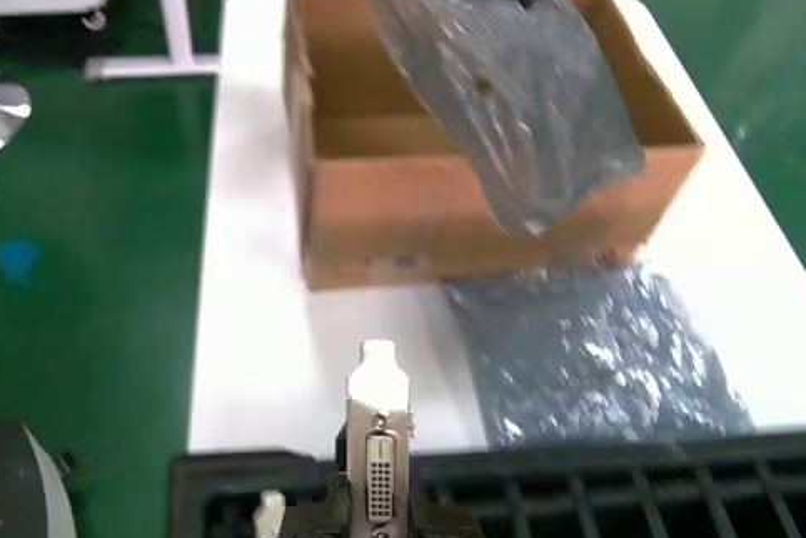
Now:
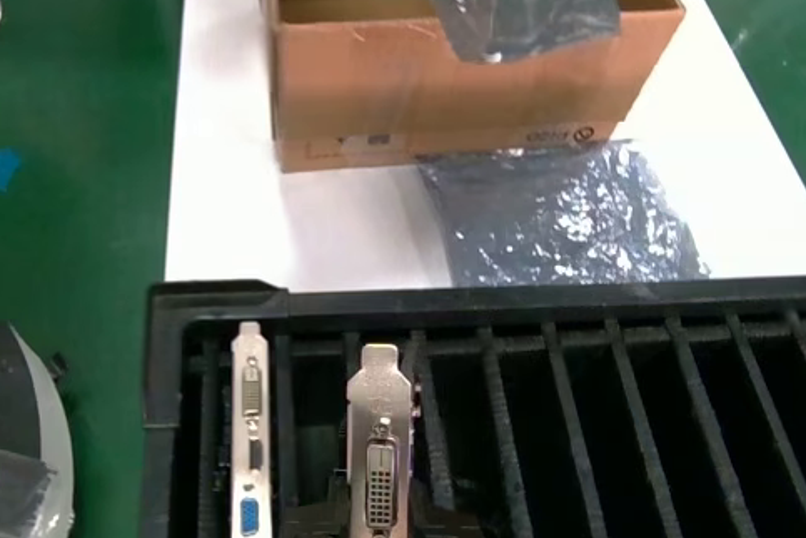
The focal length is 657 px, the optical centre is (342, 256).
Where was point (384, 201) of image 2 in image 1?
[410, 322]
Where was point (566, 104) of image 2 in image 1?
[589, 229]
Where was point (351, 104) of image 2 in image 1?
[380, 231]
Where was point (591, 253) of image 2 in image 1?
[619, 378]
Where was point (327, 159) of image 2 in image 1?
[354, 279]
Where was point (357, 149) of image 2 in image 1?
[384, 270]
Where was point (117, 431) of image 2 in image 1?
[125, 534]
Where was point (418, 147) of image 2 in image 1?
[443, 269]
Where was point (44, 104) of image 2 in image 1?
[66, 196]
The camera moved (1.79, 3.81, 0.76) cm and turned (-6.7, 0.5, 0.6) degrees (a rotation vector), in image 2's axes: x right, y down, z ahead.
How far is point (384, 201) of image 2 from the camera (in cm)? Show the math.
Same point in image 1: (410, 322)
Lens distortion: small
Corrected for the turn = (410, 322) rotated by (6.7, -0.5, -0.6) degrees = (404, 244)
Shift in y = 244 − 201 = 43 px
Pixels from centre = 244 − 256 = -12 px
Depth = (focal length × move down − pixels from centre × move ahead) ÷ shift = (657 × 3.81 − (-12) × 0.76) ÷ 43 = (2503.17 − (-9.12)) ÷ 43 = 2512.29 ÷ 43 = 58.4 cm
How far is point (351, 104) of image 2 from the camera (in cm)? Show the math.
Same point in image 1: (380, 231)
Lens distortion: small
Corrected for the turn = (380, 231) rotated by (6.7, -0.5, -0.6) degrees = (374, 153)
Shift in y = 153 − 104 = 49 px
Pixels from centre = 153 − 256 = -103 px
Depth = (focal length × move down − pixels from centre × move ahead) ÷ shift = (657 × 3.81 − (-103) × 0.76) ÷ 49 = (2503.17 − (-78.28)) ÷ 49 = 2581.45 ÷ 49 = 52.7 cm
